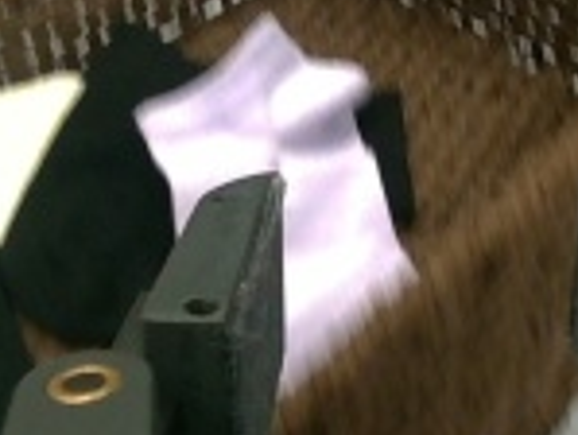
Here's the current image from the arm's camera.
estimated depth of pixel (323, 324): 27 centimeters
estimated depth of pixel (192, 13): 41 centimeters
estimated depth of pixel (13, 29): 35 centimeters
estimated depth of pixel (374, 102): 34 centimeters
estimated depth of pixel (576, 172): 17 centimeters
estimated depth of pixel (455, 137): 35 centimeters
